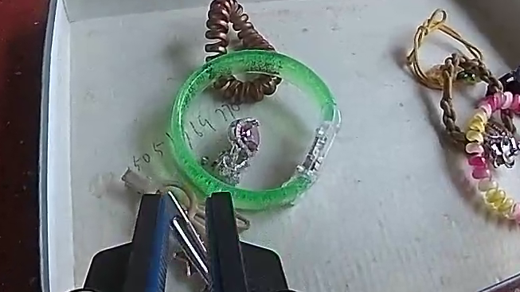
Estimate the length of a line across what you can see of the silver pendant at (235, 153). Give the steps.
Physical size ≈ 2.9 cm
Edges: (224, 177), (253, 118)
Size in pixels = √((253 − 224)² + (177 − 118)²) = 66 px
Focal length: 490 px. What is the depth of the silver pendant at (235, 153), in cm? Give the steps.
Distance = focal length × physical size / size in pixels = 490 × 2.9 / 66 = 21.5 cm
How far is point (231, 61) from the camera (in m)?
0.23
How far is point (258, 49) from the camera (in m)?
0.23
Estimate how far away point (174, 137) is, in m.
0.21
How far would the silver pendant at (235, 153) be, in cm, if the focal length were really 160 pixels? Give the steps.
Distance = focal length × physical size / size in pixels = 160 × 2.9 / 66 = 7.0 cm
